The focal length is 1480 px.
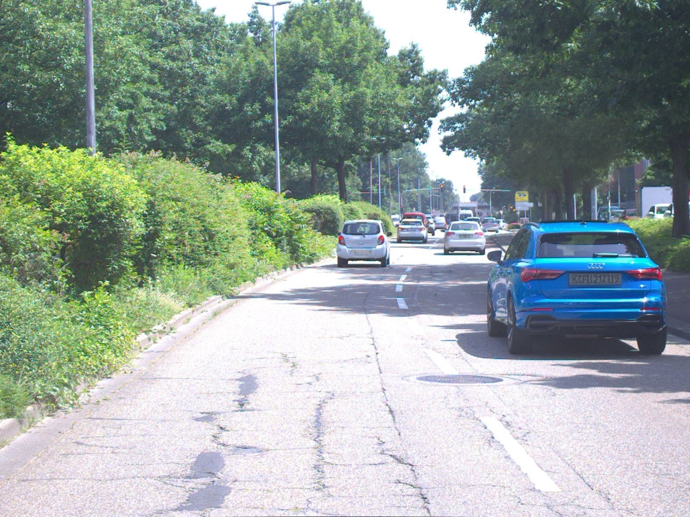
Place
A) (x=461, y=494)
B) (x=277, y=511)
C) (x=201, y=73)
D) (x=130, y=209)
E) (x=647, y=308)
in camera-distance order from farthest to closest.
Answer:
(x=201, y=73) > (x=130, y=209) > (x=647, y=308) > (x=461, y=494) > (x=277, y=511)

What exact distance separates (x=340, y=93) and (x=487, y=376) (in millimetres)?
59209

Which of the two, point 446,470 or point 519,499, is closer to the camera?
point 519,499

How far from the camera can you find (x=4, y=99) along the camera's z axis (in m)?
57.4

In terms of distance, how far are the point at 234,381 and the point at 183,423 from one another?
9.73 ft

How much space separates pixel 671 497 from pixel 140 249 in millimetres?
13367

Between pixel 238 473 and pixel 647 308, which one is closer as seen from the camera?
pixel 238 473

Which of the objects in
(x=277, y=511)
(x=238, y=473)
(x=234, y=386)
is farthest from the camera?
(x=234, y=386)

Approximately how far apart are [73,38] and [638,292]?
1586 inches

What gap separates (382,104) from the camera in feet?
247

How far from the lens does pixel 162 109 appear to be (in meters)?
69.7

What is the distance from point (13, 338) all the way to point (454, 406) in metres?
3.63

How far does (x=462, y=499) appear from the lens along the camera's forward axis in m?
8.23

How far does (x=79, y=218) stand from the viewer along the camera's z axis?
65.6 feet

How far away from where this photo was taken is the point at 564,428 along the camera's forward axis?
1107 centimetres

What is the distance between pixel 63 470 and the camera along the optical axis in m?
9.02

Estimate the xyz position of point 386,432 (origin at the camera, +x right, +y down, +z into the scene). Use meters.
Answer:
(0.30, 1.25, 10.69)

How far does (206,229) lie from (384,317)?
665 centimetres

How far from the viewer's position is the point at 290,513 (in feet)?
25.5

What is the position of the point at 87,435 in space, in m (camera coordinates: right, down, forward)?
(-1.81, 1.24, 10.41)

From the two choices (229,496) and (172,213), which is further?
(172,213)

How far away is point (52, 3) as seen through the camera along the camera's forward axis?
52.7 m

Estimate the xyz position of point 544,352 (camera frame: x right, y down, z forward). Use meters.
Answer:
(2.24, 1.05, 16.62)
